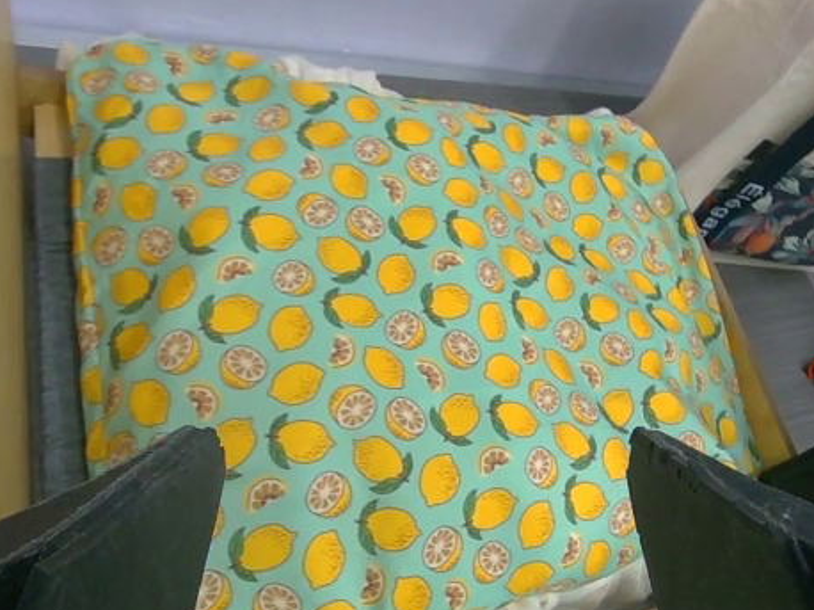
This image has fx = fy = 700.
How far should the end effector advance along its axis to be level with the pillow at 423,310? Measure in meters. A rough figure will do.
Looks like 0.16 meters.
